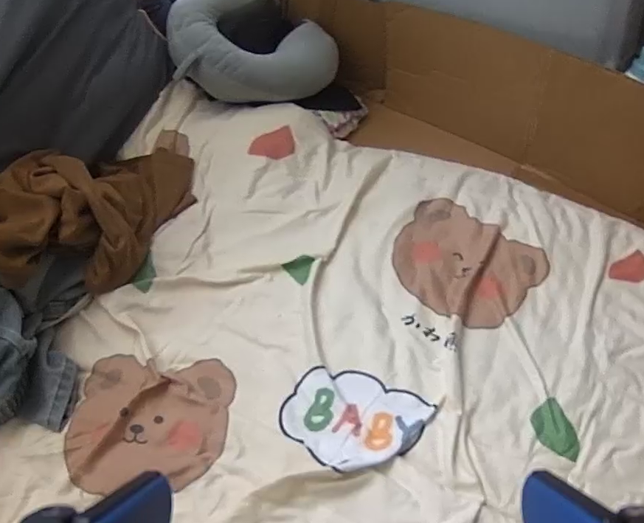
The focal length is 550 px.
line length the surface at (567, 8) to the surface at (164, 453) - 77.5 centimeters.
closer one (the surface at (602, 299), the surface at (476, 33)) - The surface at (602, 299).
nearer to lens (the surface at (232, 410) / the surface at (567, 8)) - The surface at (232, 410).
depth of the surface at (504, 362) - 58.3 centimeters.
